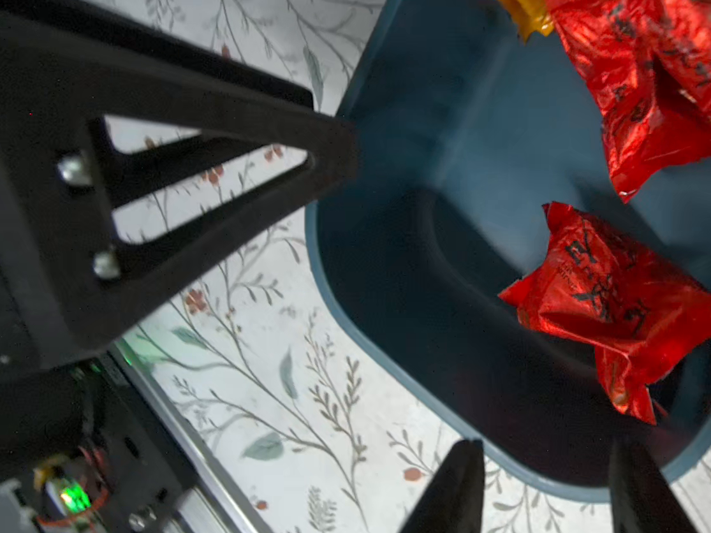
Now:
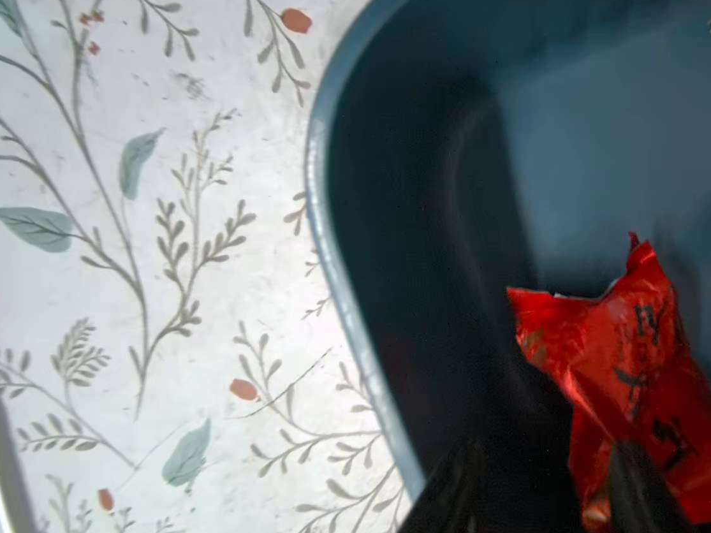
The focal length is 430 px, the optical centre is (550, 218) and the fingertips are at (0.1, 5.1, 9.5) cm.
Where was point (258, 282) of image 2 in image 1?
[382, 400]
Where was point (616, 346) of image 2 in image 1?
[564, 281]
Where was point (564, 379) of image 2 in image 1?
[542, 325]
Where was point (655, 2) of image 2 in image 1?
[477, 58]
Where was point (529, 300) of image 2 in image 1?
[513, 292]
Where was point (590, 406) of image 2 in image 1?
[567, 329]
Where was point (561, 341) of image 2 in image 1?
[533, 302]
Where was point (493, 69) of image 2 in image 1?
[416, 175]
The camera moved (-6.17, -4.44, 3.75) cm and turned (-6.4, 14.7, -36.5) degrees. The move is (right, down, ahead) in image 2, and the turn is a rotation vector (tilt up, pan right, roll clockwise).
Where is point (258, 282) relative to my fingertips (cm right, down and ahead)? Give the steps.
In image 1: (382, 400)
Lens distortion: small, but non-square pixels can throw off triangulation
Depth by eye ≈ 16.4 cm
Right of the camera = (x - centre x) × depth / focal length = (258 - 550) × 16.4 / 430 = -11.1 cm
Down from the camera = (y - centre y) × depth / focal length = (282 - 218) × 16.4 / 430 = 2.4 cm
Offset = (right, down, depth) - fingertips = (-11.1, 2.4, 16.4) - (0.1, 5.1, 9.5) = (-11.2, -2.7, 6.9) cm
Between the fingers? no
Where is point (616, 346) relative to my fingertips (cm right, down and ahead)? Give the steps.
In image 1: (564, 281)
Lens distortion: small
Corrected for the turn = (564, 281) rotated by (6.4, -14.7, 36.5) degrees = (433, 198)
Shift in x = 433 - 616 = -183 px
Pixels from centre = 433 - 550 = -117 px
Depth = (focal length × move right - pixels from centre × move ahead) / shift = (430 × (-6.17) - (-117) × 3.75) / (-183) = (-2653.1 - (-438.75)) / (-183) = -2214.35 / (-183) = 12.1 cm
Right of the camera ≈ 1.9 cm
Down from the camera ≈ 3.4 cm
Offset = (right, down, depth) - fingertips = (1.9, 3.4, 12.1) - (0.1, 5.1, 9.5) = (1.8, -1.7, 2.6) cm
Between the fingers? no
